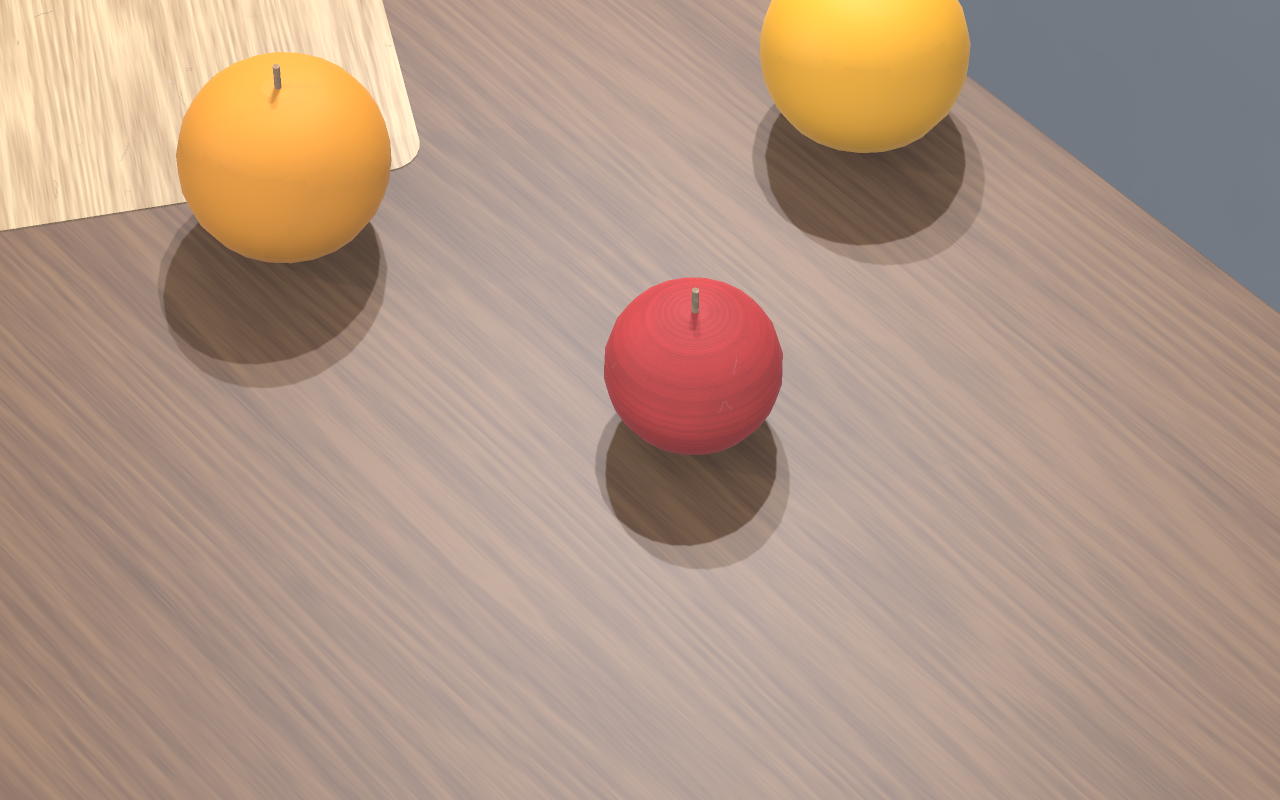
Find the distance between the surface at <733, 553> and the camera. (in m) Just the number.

1.32

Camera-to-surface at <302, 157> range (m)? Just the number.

1.36

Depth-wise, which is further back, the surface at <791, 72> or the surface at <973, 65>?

surface at <973, 65>

